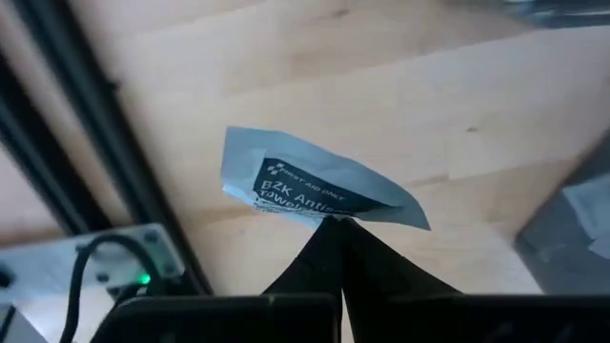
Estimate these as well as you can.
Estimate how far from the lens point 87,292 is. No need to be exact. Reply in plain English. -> Point 87,292 sits 0.24 m from the camera.
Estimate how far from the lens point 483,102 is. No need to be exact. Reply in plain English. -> Point 483,102 sits 0.20 m from the camera.
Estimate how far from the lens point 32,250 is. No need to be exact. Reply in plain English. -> Point 32,250 sits 0.23 m from the camera.
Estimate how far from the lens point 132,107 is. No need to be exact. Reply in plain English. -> Point 132,107 sits 0.20 m from the camera.
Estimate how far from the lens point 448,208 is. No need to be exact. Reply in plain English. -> Point 448,208 sits 0.24 m from the camera.
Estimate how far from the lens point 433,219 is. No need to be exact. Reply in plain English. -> Point 433,219 sits 0.25 m from the camera.
